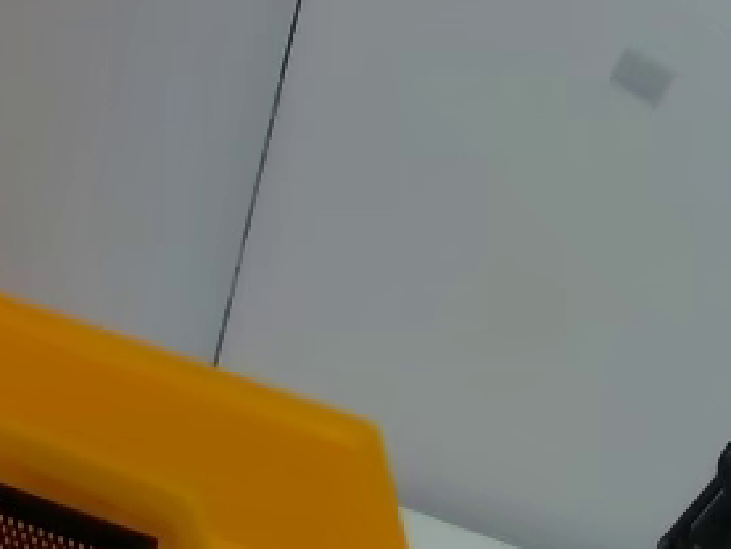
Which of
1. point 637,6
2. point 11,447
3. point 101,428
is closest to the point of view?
point 11,447

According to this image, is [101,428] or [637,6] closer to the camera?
[101,428]

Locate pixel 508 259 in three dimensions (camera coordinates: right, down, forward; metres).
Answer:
(0.078, -0.008, 0.875)

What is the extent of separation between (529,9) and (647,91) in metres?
0.076

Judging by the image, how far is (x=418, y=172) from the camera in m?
0.885

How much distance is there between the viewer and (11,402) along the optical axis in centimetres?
61.3

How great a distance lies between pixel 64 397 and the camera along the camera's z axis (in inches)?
23.82

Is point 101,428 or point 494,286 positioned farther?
point 494,286

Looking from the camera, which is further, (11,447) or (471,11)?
(471,11)

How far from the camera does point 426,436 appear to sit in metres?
0.898

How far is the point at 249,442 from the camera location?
57.7 centimetres

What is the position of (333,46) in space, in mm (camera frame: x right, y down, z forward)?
(-17, -125, 892)

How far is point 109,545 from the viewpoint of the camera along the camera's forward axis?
43.7 cm

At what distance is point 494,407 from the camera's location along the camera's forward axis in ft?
2.905

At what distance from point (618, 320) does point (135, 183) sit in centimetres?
26.7

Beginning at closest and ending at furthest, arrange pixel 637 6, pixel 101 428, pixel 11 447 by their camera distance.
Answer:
pixel 11 447 < pixel 101 428 < pixel 637 6

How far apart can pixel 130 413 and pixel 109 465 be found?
14.4 centimetres

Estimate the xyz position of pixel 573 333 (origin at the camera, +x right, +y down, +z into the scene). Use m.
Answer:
(0.113, 0.032, 0.868)

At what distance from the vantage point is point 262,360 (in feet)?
3.030

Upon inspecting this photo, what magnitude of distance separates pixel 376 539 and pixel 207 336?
365 millimetres

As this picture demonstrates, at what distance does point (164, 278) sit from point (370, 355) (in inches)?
5.13

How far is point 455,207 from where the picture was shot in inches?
34.68

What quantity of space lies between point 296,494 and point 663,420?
0.341 metres
